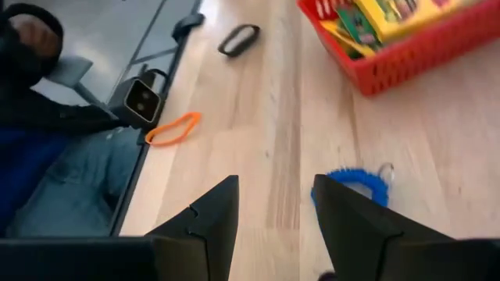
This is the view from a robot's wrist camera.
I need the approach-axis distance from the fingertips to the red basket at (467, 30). 93 millimeters
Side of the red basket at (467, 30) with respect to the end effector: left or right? right
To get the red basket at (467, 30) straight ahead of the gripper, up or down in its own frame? up
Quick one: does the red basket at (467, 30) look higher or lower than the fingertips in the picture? higher
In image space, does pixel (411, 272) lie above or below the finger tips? below
